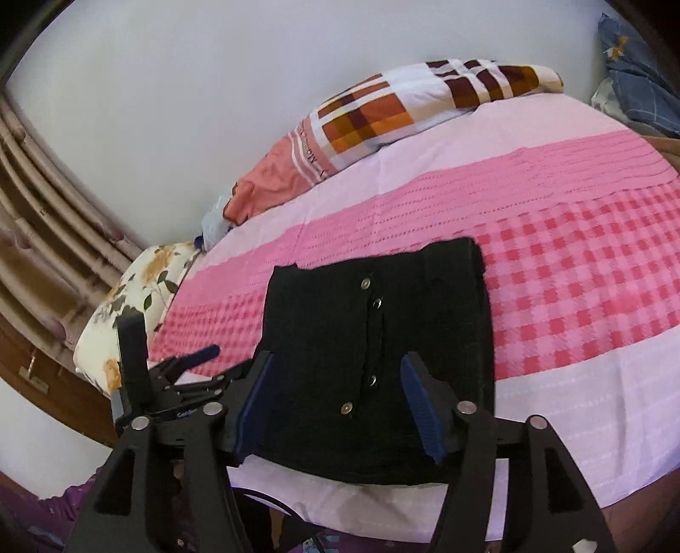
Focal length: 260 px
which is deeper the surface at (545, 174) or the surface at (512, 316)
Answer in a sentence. I'd go with the surface at (545, 174).
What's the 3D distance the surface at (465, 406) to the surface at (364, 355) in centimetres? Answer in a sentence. I get 13.0 centimeters.
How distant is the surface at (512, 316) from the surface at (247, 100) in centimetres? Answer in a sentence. I'd say 73.8 centimeters.
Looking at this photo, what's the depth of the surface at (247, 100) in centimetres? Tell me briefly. Looks like 53.3 centimeters.
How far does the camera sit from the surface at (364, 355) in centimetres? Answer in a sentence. It's about 20.2 centimeters away.
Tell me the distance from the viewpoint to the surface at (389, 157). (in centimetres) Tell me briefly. Roughly 44.4 centimeters from the viewpoint.
